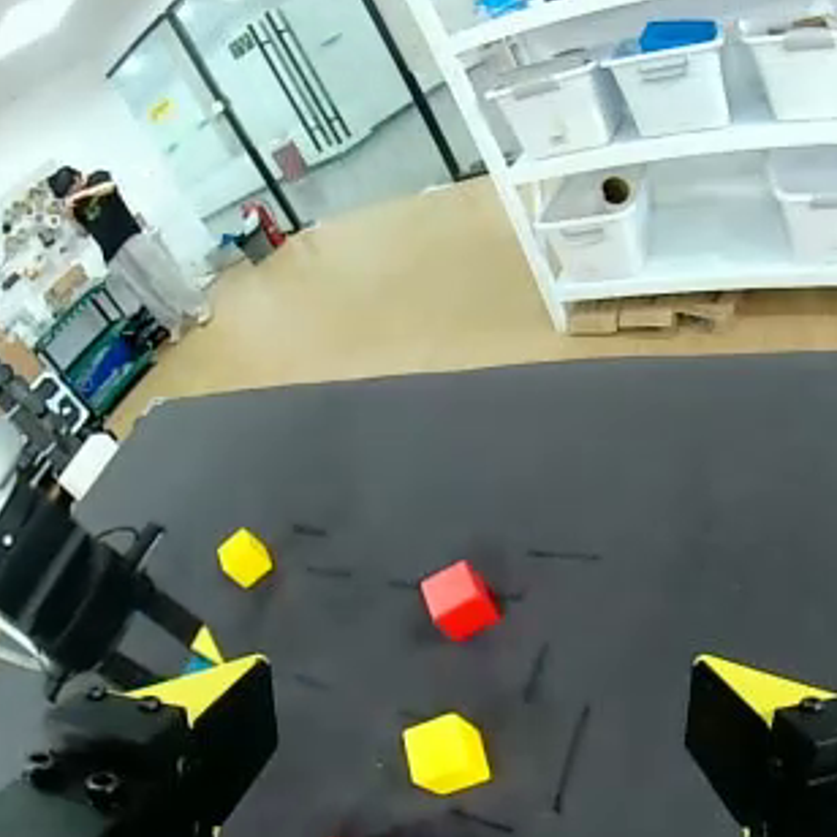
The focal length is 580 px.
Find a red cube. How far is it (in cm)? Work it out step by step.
Pixel: (457, 593)
Endpoints: (443, 569), (474, 633)
Apparent size = sqrt((474 - 443)**2 + (633 - 569)**2) = 71 px
Real size ~ 4.1 cm
Depth = focal length * real size / apparent size = 580 * 4.1 / 71 = 33.5 cm
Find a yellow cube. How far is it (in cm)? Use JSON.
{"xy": [444, 748], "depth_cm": 25.2}
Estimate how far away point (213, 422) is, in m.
0.67
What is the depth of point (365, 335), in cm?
239.0
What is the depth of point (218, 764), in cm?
7.9
